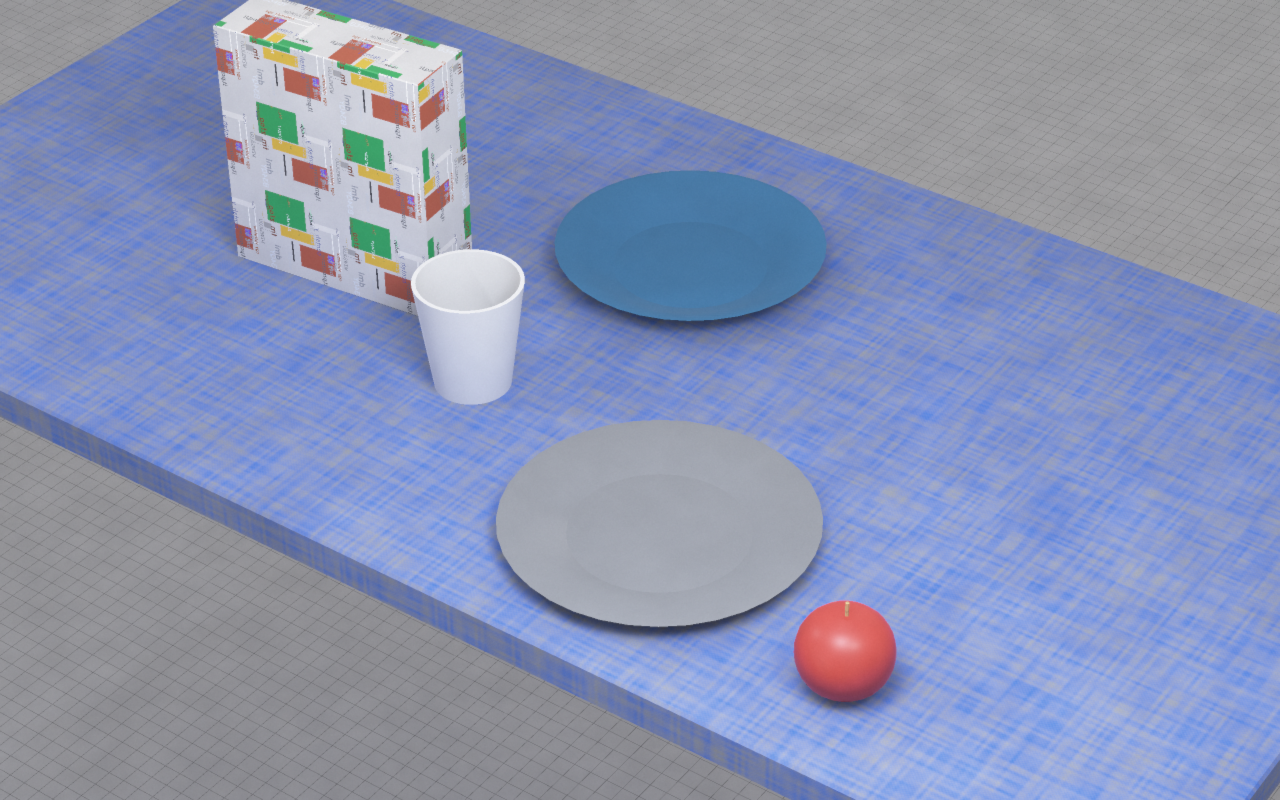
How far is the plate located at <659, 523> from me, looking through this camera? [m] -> 1.90 metres
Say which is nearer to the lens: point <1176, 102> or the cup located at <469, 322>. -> The cup located at <469, 322>
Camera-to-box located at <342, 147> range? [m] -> 2.05 metres
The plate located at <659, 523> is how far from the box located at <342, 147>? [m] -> 0.38 metres
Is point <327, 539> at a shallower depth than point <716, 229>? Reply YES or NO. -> YES
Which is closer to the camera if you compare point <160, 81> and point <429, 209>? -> Point <429, 209>
